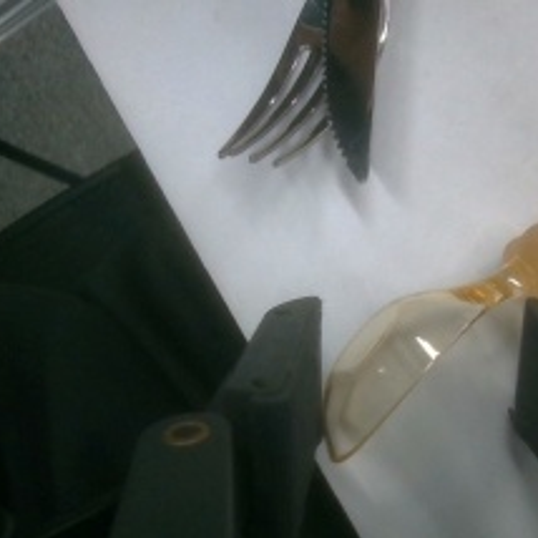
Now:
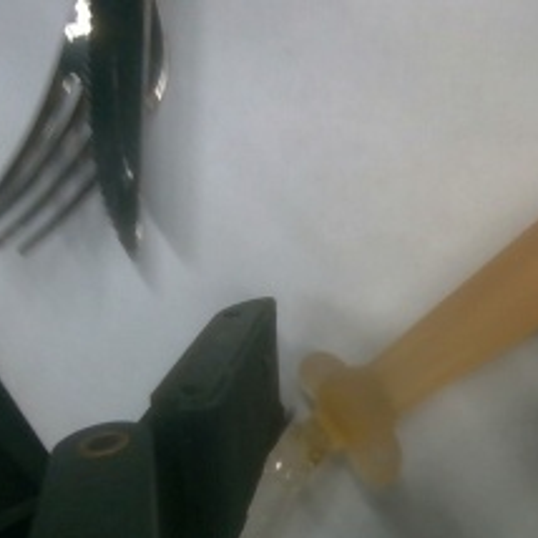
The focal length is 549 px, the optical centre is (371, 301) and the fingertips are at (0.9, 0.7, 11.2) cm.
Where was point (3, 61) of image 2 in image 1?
[245, 39]
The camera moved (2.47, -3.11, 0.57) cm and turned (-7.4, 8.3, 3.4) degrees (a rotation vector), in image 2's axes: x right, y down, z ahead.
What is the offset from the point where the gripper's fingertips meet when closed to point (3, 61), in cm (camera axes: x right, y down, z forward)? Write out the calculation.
Same point in image 1: (245, 39)
Lens distortion: small
Corrected for the turn = (245, 39) rotated by (7.4, -8.3, -3.4) degrees = (124, -59)
Disparity in x = 124 - 3 = 121 px
Pixels from centre = 124 - 371 = -247 px
Depth = (focal length * move right - pixels from centre * move ahead) / disparity = (549 * 2.47 - (-247) * 0.57) / 121 = (1356.03 - (-140.79)) / 121 = 1496.82 / 121 = 12.4 cm
Right of the camera = (x - centre x) * depth / focal length = (3 - 371) * 12.4 / 549 = -8.3 cm
Down from the camera = (y - centre y) * depth / focal length = (61 - 301) * 12.4 / 549 = -5.4 cm
From the fingertips = (right, down, depth) - fingertips = (-8.3, -5.4, 12.4) - (0.9, 0.7, 11.2) = (-9.2, -6.1, 1.2) cm
If I closed now, would that point be between the fingertips? no
